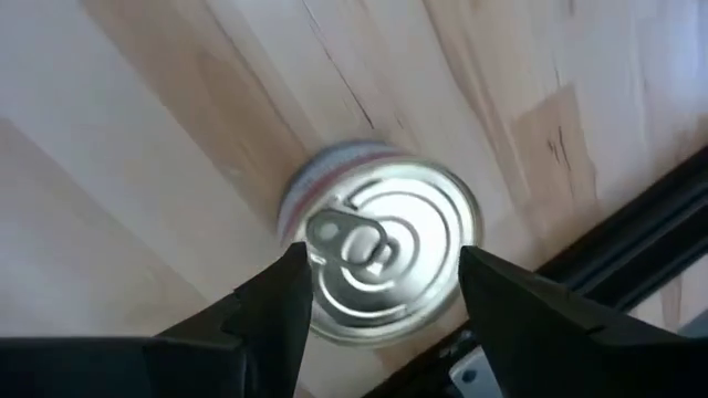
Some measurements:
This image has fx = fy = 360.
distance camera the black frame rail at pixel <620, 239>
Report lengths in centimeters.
23.5 centimeters
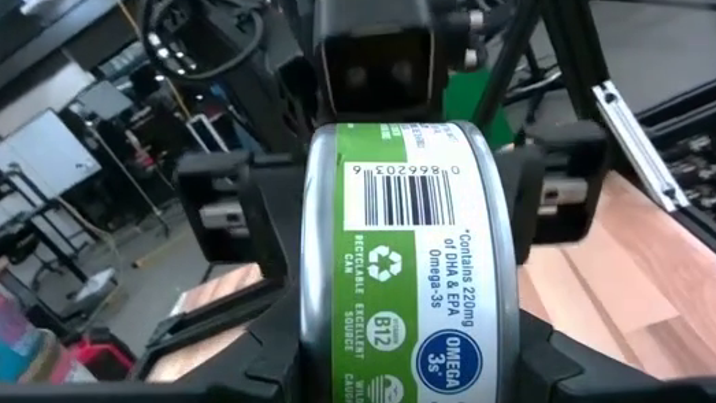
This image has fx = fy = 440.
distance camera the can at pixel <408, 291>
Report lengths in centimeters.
6.8 centimeters
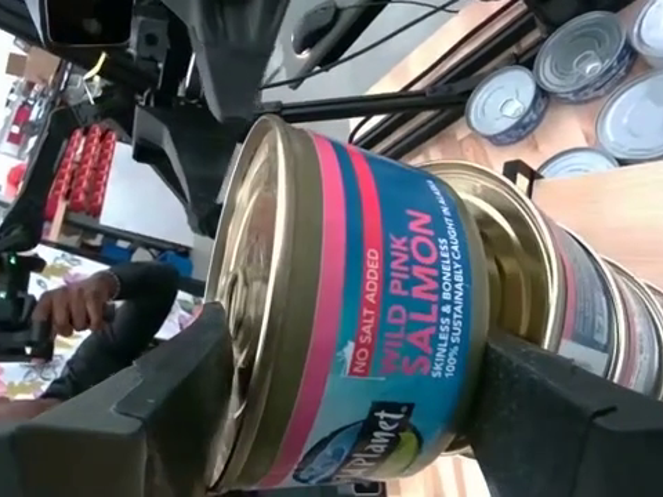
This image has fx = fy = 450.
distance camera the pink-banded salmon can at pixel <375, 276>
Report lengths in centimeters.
8.2 centimeters
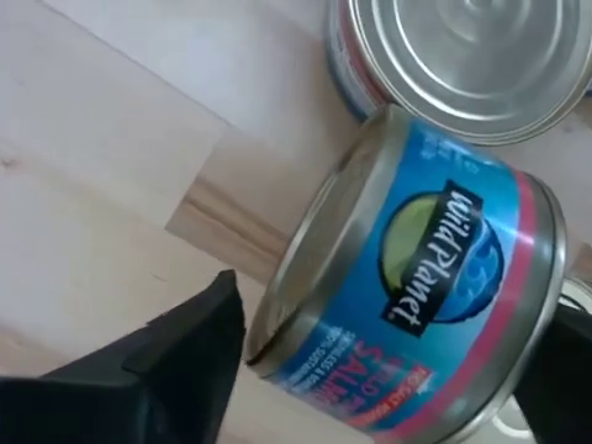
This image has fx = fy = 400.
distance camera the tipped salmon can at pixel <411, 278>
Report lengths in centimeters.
7.0 centimeters
